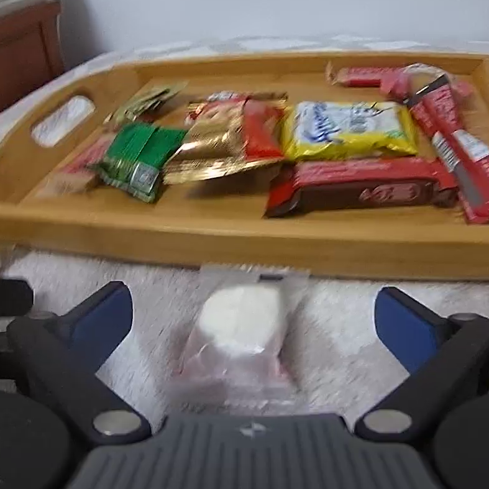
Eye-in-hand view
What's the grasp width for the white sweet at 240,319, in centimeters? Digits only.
3.3
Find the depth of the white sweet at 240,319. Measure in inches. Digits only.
6.5
